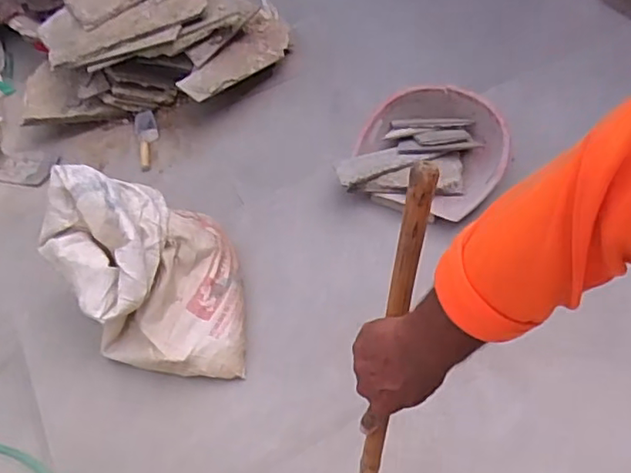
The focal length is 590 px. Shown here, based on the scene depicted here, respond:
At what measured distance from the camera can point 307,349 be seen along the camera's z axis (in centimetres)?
149.3

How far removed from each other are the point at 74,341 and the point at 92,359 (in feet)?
0.300

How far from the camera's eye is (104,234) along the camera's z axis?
4.865ft

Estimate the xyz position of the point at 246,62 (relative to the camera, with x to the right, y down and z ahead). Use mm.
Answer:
(-272, -694, 2397)

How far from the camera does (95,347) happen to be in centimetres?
158.0

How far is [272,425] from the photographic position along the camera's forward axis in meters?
1.403

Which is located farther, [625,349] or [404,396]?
[625,349]

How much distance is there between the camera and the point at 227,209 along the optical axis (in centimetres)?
219.9

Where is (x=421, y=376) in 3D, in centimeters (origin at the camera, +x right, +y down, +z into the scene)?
(9.9, 13.1, 55.1)

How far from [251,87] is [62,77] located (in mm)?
733

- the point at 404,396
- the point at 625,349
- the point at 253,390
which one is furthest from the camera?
the point at 253,390

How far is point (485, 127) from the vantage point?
65.34 inches

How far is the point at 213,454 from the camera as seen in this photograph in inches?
53.75

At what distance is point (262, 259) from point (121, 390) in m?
0.471

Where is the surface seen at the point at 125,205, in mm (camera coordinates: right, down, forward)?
(-464, -77, 1492)

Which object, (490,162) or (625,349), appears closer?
(625,349)

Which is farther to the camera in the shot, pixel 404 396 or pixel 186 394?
pixel 186 394

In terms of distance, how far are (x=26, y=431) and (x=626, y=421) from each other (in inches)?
54.91

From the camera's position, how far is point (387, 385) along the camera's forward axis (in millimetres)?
576

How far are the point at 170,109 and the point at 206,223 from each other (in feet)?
3.403

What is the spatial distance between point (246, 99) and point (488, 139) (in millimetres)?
1108

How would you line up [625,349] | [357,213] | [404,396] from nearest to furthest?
[404,396] → [625,349] → [357,213]

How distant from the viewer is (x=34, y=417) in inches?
59.87
